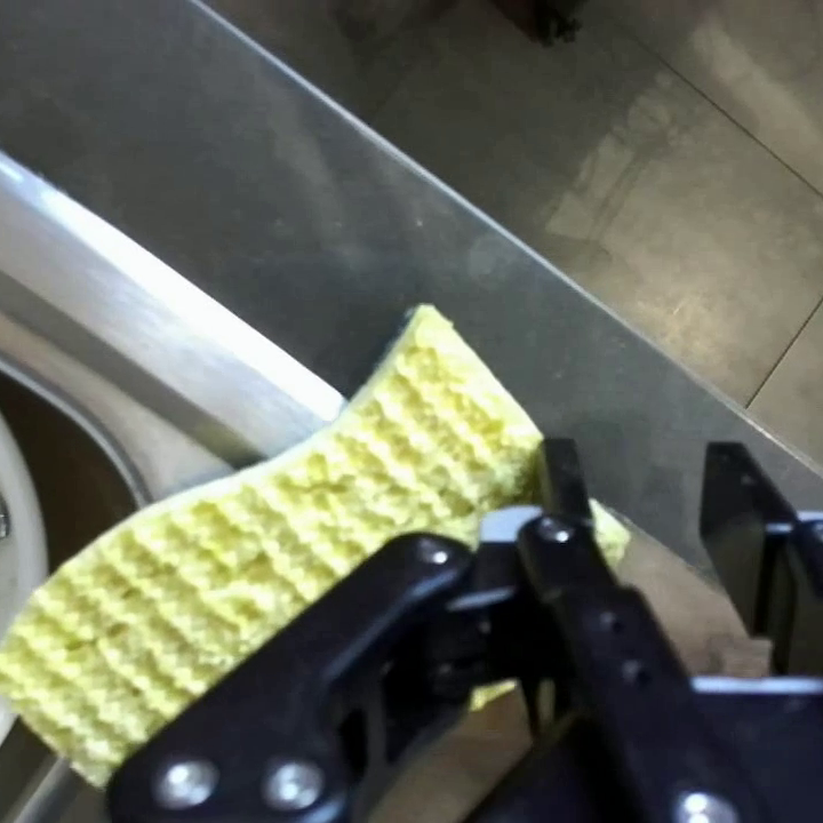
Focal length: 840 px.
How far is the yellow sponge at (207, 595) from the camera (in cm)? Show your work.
True size ≈ 11.6 cm
Endpoints: (27, 724), (501, 386)
Apparent size = √((501 − 27)² + (724 − 386)²) = 582 px
Depth = focal length × true size / apparent size = 840 × 11.6 / 582 = 16.7 cm
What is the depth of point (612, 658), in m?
0.091
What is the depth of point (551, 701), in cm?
10.5
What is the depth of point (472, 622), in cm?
11.7
